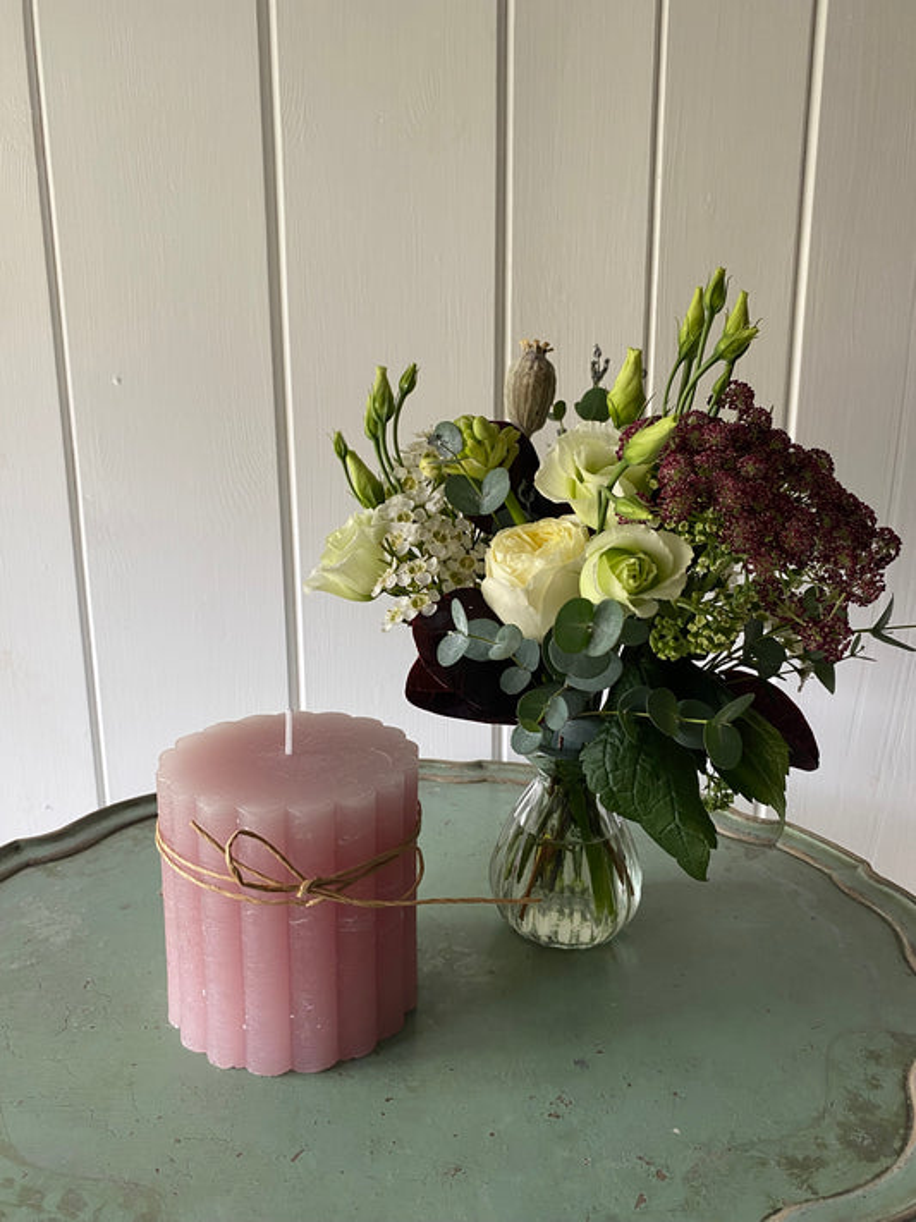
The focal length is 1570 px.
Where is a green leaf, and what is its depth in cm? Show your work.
Position in the image: (653, 791)
Opposite edges: (602, 731), (708, 863)
Apparent size = √((708 − 602)² + (863 − 731)²) = 169 px
Physical size ≈ 6.8 cm
Distance = focal length × physical size / apparent size = 1570 × 6.8 / 169 = 63.2 cm
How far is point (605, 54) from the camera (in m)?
0.903
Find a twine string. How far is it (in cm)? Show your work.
Position in the image: (301, 880)
Opposite edges: (164, 860), (538, 901)
Apparent size = √((538 − 164)² + (901 − 860)²) = 376 px
Physical size ≈ 15.0 cm
Distance = focal length × physical size / apparent size = 1570 × 15.0 / 376 = 62.6 cm
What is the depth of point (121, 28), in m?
0.909
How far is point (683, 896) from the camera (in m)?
0.781
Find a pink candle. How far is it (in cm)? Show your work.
Position in the image: (270, 923)
Opposite edges: (284, 1071), (294, 714)
Apparent size = √((294 − 284)² + (1071 − 714)²) = 357 px
Physical size ≈ 14.6 cm
Distance = focal length × physical size / apparent size = 1570 × 14.6 / 357 = 64.2 cm
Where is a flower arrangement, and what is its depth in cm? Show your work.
Position in the image: (621, 573)
Opposite edges: (337, 449), (904, 645)
Apparent size = √((904 − 337)² + (645 − 449)²) = 600 px
Physical size ≈ 24.0 cm
Distance = focal length × physical size / apparent size = 1570 × 24.0 / 600 = 62.8 cm
